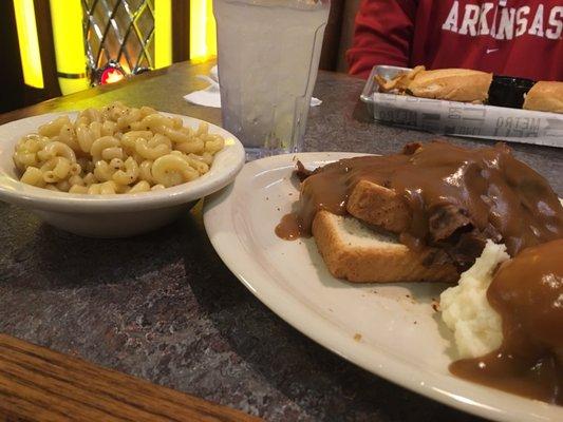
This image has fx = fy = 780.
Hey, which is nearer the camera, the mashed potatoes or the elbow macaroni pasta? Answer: mashed potatoes
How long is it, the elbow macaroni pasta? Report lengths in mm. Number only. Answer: 127
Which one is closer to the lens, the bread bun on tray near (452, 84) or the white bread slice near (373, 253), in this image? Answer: white bread slice
